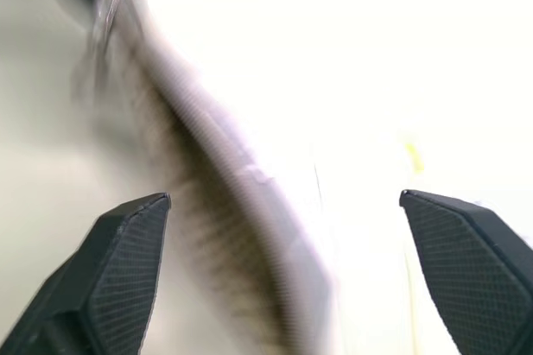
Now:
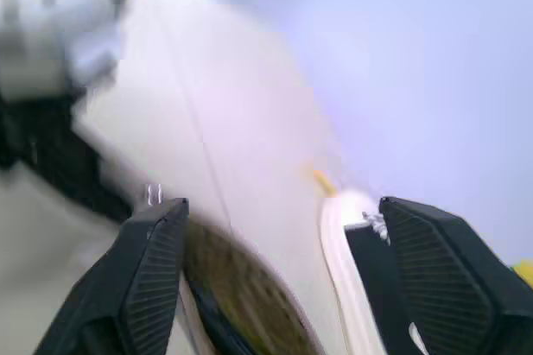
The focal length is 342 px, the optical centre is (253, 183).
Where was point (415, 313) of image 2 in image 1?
on the gripper
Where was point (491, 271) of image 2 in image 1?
on the gripper
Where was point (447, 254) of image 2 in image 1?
on the gripper
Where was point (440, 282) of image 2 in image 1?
on the gripper
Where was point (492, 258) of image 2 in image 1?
on the gripper
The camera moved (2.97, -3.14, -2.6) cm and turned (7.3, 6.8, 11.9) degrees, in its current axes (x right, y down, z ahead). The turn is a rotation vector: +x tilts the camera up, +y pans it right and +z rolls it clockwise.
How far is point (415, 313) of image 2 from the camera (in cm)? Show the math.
Same point in image 1: it moves with the camera, so can't triangulate
Depth ~ 8.3 cm
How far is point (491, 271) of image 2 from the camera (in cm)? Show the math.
Same point in image 1: it moves with the camera, so can't triangulate
Depth ~ 6.2 cm
